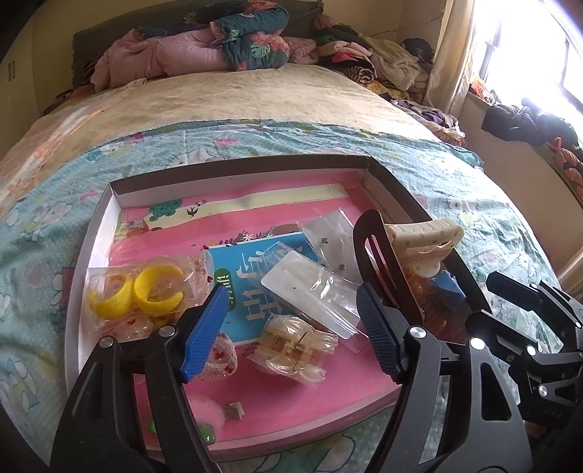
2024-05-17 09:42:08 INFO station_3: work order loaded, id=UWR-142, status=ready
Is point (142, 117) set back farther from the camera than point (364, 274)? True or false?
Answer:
true
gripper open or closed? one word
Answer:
Open
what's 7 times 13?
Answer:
7 times 13 is 91.
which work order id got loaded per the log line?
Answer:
The loaded work order id is UWR-142.
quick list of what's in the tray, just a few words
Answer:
clear plastic packaging, yellow rings, dark curved band
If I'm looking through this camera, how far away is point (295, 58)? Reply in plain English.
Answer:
Point (295, 58) appears at a camera distance of 114.5 cm.
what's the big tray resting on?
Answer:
The tray is resting on a bed with a patterned cover.
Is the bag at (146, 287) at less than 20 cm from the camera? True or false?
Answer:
true
